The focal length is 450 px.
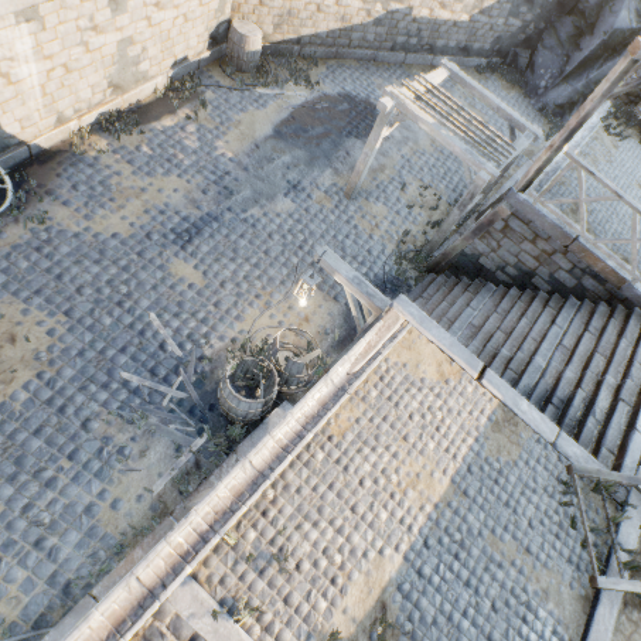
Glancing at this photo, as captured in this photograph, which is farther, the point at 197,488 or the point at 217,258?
the point at 217,258

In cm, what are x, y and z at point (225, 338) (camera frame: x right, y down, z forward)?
(-198, 41, 945)

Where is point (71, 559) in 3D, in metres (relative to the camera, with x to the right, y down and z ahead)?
(-3.77, 3.63, 6.67)

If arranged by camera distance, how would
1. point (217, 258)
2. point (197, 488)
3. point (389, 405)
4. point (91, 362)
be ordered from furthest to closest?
point (217, 258) → point (91, 362) → point (197, 488) → point (389, 405)

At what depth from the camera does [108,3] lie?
1013 cm

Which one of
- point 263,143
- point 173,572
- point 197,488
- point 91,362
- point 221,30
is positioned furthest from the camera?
point 221,30

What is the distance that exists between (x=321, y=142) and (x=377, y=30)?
5.92m

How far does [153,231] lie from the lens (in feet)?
34.0

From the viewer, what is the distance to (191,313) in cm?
954

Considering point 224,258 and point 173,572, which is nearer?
point 173,572

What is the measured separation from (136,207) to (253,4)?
806 centimetres

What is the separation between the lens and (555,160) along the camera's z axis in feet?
35.3

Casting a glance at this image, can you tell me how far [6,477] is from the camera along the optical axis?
7.00m

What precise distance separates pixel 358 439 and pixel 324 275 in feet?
20.4

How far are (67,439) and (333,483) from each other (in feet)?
16.5

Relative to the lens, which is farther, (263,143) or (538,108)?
(538,108)

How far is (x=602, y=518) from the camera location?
6.00m

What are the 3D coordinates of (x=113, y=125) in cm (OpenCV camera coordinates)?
(-522, -489, 1176)

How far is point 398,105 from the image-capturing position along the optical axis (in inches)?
417

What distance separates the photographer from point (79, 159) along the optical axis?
1085cm

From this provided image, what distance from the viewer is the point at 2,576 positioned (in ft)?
20.8

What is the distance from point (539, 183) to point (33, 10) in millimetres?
10576

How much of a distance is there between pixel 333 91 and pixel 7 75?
9732 millimetres
